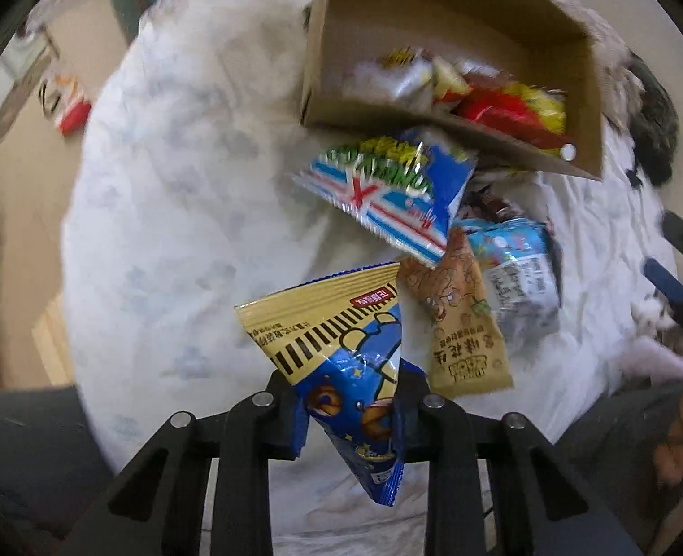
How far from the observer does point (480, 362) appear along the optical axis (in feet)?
0.481

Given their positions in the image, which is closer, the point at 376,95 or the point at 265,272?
the point at 376,95

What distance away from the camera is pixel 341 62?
18.2 cm

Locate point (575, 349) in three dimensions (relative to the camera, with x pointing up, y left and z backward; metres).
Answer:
(-0.078, -0.256, -0.214)

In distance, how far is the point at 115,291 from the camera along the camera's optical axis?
0.144 metres

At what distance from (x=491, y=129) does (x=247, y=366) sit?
0.690 feet

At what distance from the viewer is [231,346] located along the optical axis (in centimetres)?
15.8

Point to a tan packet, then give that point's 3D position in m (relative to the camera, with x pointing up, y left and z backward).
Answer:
(461, 322), at (-0.027, -0.074, -0.157)

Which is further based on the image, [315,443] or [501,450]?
[315,443]

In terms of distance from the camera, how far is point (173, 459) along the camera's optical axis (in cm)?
4.8

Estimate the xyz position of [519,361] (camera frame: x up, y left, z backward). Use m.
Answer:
(-0.074, -0.156, -0.199)

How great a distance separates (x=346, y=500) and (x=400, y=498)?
4.4cm

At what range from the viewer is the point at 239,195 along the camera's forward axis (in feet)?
0.567

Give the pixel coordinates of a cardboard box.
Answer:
(327, 57)

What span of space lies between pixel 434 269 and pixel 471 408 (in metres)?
0.116

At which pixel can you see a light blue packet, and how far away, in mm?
(516, 269), 147 mm

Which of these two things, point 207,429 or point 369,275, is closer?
point 207,429

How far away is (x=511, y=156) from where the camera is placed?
181mm

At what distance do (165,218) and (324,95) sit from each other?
13.1 cm

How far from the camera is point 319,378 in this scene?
76mm
